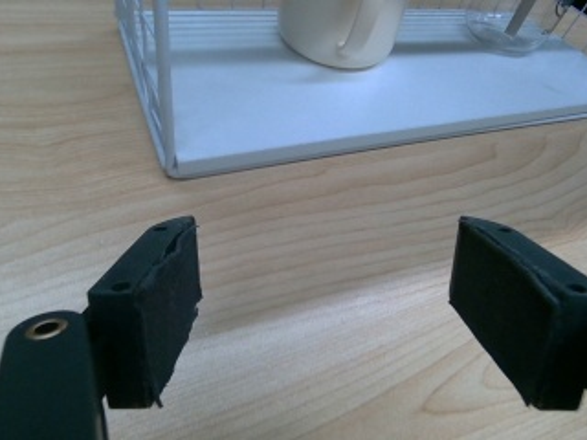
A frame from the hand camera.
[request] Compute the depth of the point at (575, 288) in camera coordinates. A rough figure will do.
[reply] 7 cm from the camera.
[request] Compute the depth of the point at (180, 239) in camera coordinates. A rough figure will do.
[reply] 9 cm from the camera.
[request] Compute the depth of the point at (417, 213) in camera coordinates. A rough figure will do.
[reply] 22 cm from the camera.
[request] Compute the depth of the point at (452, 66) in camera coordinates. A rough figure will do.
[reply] 30 cm from the camera.
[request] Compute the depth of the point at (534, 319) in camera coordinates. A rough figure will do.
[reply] 7 cm from the camera.
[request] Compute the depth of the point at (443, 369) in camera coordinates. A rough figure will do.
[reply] 17 cm from the camera.
